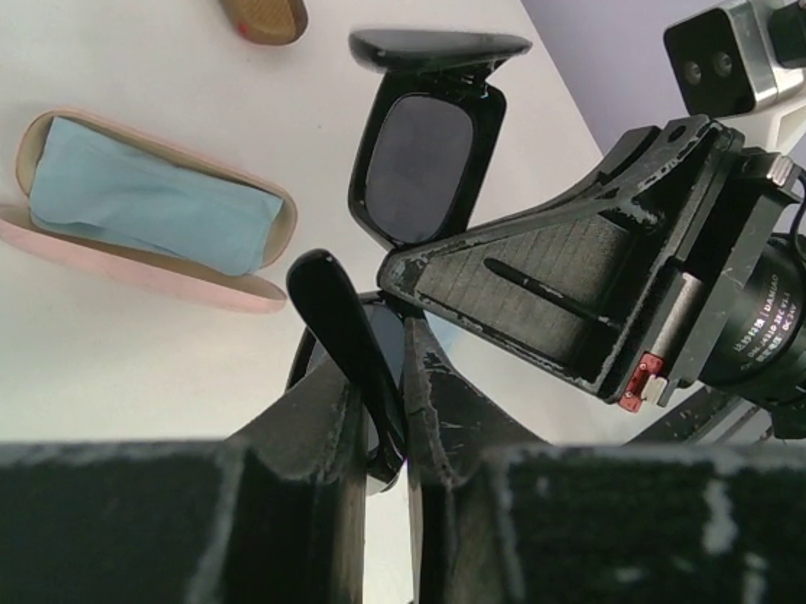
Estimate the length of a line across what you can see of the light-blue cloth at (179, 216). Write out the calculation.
True span ≈ 13.5 cm
Edges: (36, 168), (265, 246)
Span in the image = √((265 - 36)² + (246 - 168)²) = 242 px
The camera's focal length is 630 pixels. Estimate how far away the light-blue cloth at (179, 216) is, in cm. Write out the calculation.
Depth = focal length × true span / span in the image = 630 × 13.5 / 242 = 35.1 cm
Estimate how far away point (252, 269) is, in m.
0.402
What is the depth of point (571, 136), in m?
0.728
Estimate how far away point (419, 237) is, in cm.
21.5
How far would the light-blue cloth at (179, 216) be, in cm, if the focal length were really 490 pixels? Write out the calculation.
Depth = focal length × true span / span in the image = 490 × 13.5 / 242 = 27.3 cm
